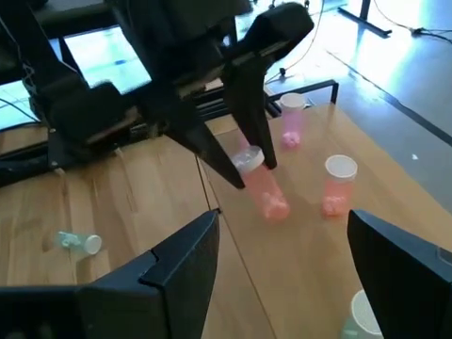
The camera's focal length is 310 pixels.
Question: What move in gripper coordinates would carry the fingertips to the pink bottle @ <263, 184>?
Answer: 7 millimetres to the left; 37 millimetres down; 121 millimetres forward

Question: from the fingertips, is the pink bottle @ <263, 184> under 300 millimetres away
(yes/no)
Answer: yes

